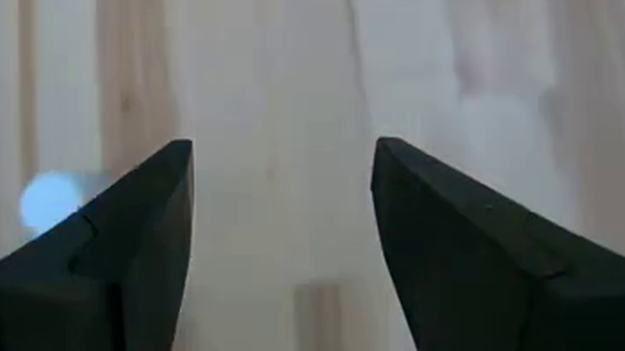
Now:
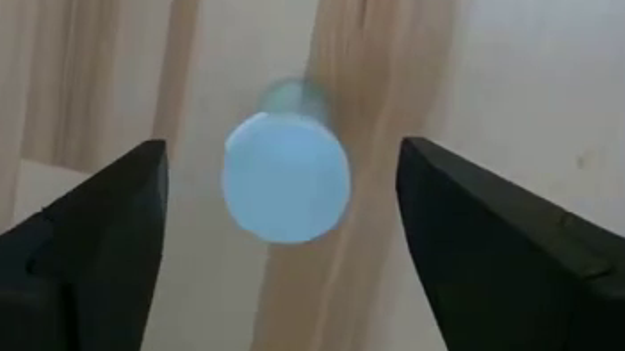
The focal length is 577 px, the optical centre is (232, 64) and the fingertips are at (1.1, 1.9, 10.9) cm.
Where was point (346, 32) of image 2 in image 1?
[118, 141]
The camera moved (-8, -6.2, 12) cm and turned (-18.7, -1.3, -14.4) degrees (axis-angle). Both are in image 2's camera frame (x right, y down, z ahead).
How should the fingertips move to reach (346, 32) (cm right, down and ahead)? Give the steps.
In image 1: (118, 141)
Lens distortion: small
With the camera's turn undone = (118, 141) rotated by (18.7, 1.3, 14.4) degrees = (138, -77)
Disparity in x = 138 - 346 = -208 px
Pixels from centre = 138 - 232 = -94 px
Depth = (focal length × move right - pixels from centre × move ahead) / disparity = (577 × (-8) - (-94) × 12) / (-208) = (-4616 - (-1128)) / (-208) = -3488 / (-208) = 16.8 cm
Right of the camera = (x - centre x) × depth / focal length = (346 - 232) × 16.8 / 577 = 3.3 cm
Down from the camera = (y - centre y) × depth / focal length = (32 - 64) × 16.8 / 577 = -0.9 cm
From the fingertips = (right, down, depth) - fingertips = (3.3, -0.9, 16.8) - (1.1, 1.9, 10.9) = (2.2, -2.8, 5.9) cm
Would the fingertips close on that exact spot? no
